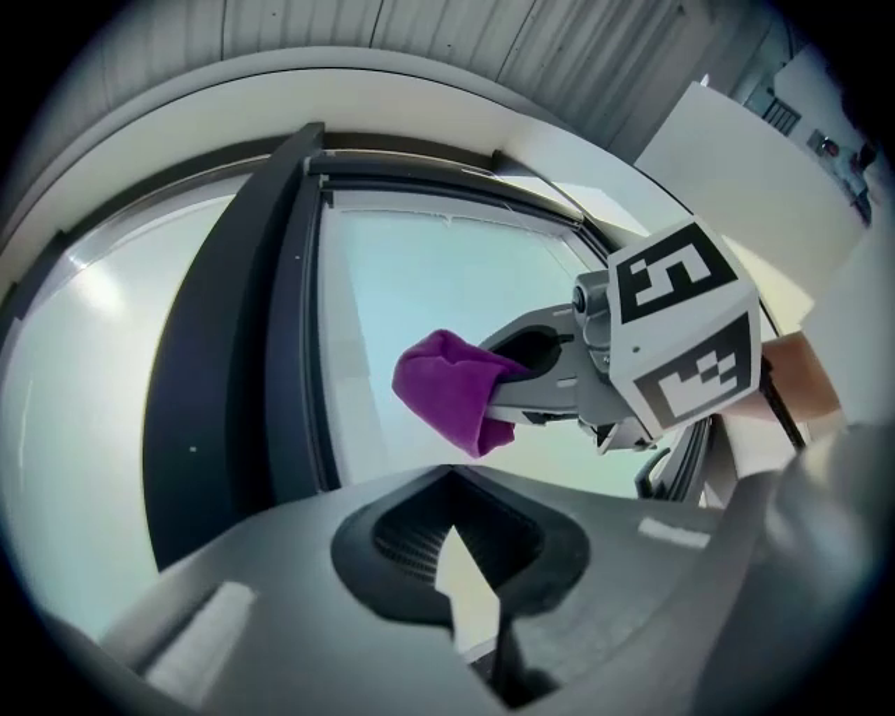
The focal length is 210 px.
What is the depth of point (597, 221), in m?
0.611
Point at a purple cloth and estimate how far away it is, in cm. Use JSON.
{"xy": [449, 389], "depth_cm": 15.1}
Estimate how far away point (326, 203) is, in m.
0.342
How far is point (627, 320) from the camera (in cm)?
7.3
